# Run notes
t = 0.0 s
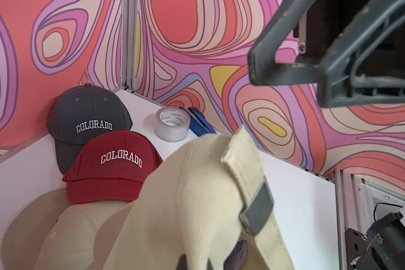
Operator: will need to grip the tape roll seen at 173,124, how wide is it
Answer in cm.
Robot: Just about 9.8 cm.
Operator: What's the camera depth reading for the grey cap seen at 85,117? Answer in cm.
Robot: About 55.9 cm.
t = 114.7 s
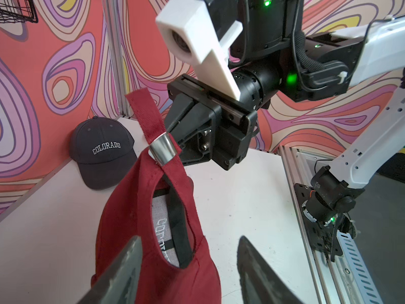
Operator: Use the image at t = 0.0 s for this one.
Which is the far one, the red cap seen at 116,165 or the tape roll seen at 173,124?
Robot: That would be the tape roll.
